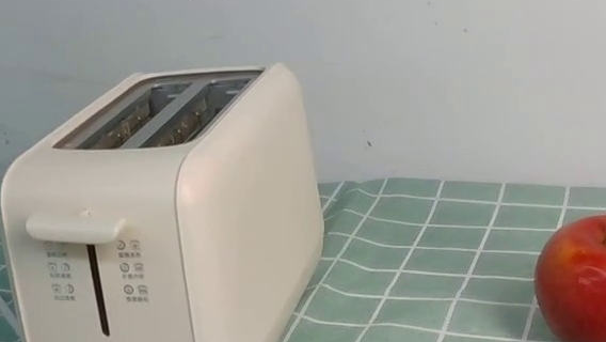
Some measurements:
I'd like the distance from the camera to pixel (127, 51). I'd estimate 91.0 cm.
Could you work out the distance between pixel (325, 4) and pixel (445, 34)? Roughly 10.1 cm.
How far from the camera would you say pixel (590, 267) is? Depth: 55.8 cm.
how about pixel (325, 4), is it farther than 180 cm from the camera No
